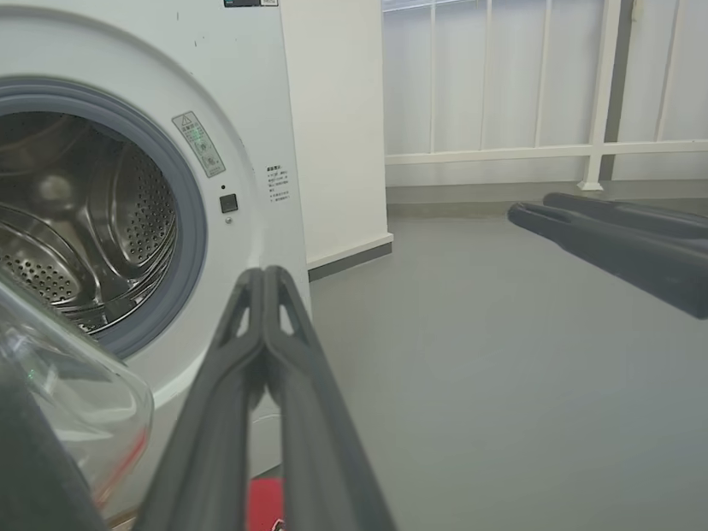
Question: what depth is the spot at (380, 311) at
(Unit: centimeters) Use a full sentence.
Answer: The range from the camera to the spot at (380, 311) is 119.5 cm.

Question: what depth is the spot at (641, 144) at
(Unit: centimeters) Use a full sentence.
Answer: The range from the camera to the spot at (641, 144) is 190.2 cm.

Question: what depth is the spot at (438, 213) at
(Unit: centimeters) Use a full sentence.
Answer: The range from the camera to the spot at (438, 213) is 190.4 cm.

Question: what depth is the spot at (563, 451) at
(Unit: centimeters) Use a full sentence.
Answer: The range from the camera to the spot at (563, 451) is 76.6 cm.

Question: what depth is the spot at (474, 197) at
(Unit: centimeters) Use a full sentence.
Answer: The range from the camera to the spot at (474, 197) is 211.6 cm.

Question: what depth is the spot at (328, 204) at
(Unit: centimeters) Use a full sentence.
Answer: The range from the camera to the spot at (328, 204) is 132.1 cm.

